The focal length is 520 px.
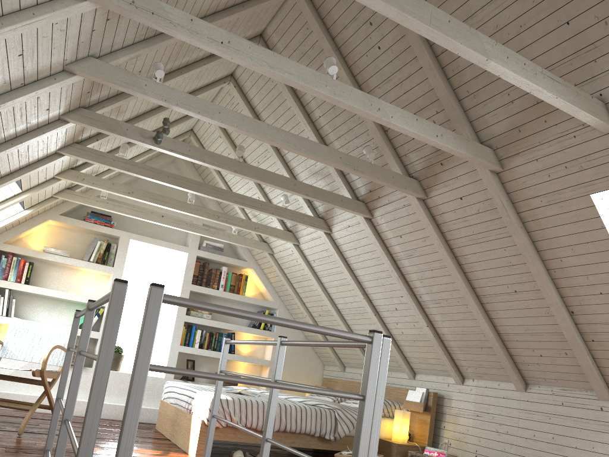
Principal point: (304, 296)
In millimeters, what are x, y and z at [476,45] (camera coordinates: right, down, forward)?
(613, -893, 1862)

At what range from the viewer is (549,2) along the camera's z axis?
2113mm

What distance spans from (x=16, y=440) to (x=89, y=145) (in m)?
2.00

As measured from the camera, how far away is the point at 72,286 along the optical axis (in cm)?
520

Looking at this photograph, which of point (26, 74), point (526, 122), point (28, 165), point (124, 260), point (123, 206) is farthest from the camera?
point (124, 260)

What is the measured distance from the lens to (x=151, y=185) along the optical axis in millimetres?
5625

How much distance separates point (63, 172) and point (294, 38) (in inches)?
79.4

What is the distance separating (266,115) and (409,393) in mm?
2566

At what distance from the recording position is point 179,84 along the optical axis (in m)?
3.58

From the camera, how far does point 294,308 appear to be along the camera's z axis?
19.2 feet

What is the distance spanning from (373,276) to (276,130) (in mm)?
1771

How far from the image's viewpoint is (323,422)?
402 cm

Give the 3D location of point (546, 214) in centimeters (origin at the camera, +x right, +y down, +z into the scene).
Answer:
(125, -42, 270)

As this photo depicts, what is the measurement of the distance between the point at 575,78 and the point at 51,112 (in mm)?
2563

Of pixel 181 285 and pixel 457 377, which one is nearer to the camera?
pixel 457 377

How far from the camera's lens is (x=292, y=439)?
13.0 ft

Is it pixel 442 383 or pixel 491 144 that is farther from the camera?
pixel 442 383

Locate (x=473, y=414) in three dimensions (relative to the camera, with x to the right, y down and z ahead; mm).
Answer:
(1288, 897, 3983)

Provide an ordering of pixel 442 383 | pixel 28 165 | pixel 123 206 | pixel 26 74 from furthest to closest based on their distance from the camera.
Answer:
1. pixel 123 206
2. pixel 442 383
3. pixel 28 165
4. pixel 26 74

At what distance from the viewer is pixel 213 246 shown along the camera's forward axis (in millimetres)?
5667

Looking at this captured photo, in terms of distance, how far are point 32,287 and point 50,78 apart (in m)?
2.98

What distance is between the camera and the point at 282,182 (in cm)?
349
